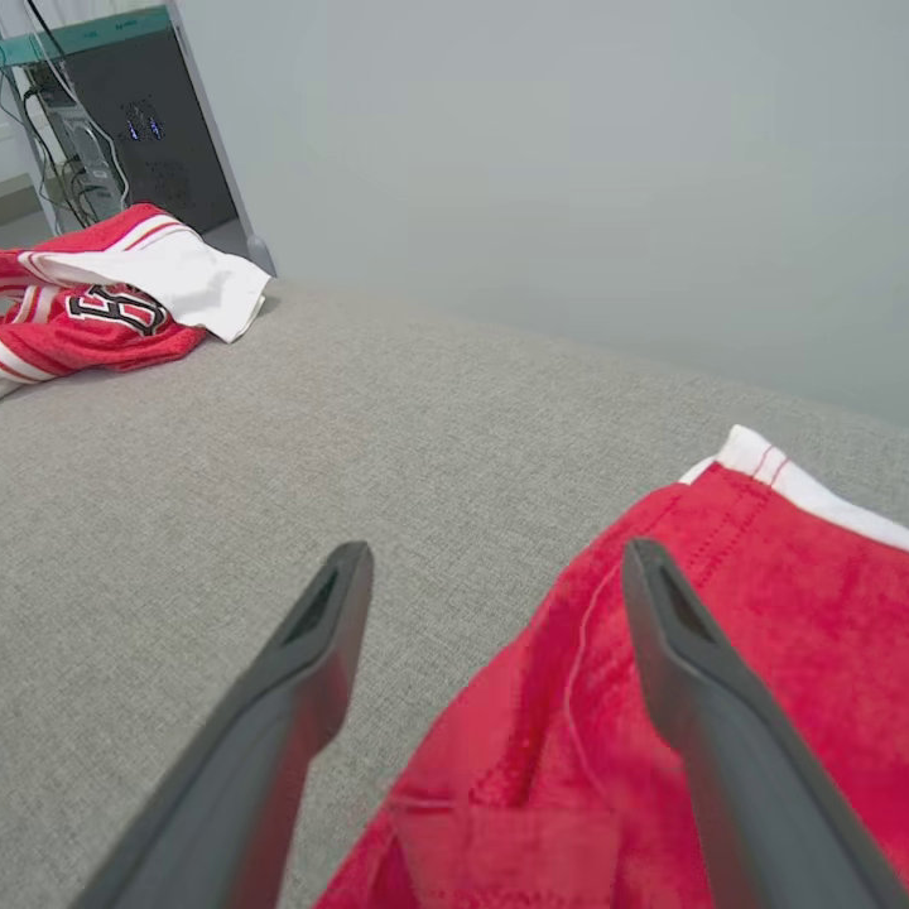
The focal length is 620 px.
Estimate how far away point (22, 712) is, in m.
0.200
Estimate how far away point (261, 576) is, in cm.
23.0
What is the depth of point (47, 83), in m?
1.337
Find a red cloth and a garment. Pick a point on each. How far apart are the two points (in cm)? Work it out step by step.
Red cloth: at (59, 330), depth ≈ 36.0 cm
Garment: at (110, 298), depth ≈ 37.8 cm
Difference in the image plane ≈ 3.1 cm
Depth difference = 37.8 − 36.0 = 1.8 cm
Distance = √(difference in the image plane² + depth difference²) = √(3.1² + 1.8²) = 3.6 cm
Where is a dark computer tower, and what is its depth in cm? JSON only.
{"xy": [126, 73], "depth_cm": 141.9}
